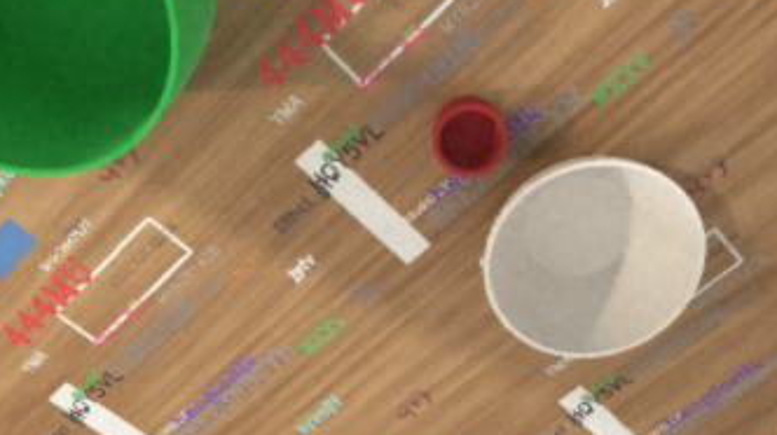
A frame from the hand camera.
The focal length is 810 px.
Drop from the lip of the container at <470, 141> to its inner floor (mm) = 16
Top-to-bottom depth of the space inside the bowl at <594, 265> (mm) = 40
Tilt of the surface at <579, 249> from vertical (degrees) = 90
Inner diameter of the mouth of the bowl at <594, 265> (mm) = 97
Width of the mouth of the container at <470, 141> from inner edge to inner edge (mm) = 29
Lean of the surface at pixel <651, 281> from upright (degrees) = 30
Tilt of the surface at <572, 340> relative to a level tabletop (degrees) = 74
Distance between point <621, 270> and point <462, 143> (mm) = 105
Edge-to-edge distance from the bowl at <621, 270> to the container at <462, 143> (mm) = 15
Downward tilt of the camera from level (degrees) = 65
